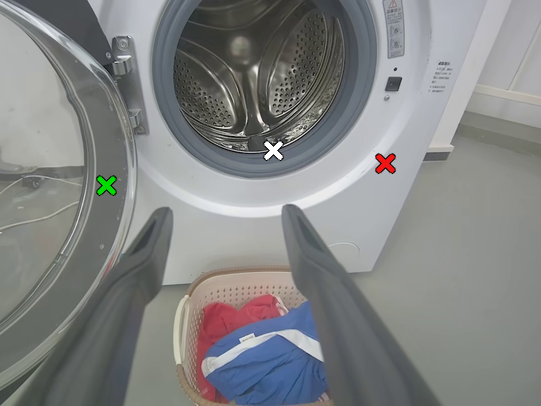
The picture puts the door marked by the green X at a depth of 307mm.
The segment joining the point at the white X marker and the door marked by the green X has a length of 306mm.
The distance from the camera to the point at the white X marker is 528mm.
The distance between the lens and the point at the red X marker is 528mm.
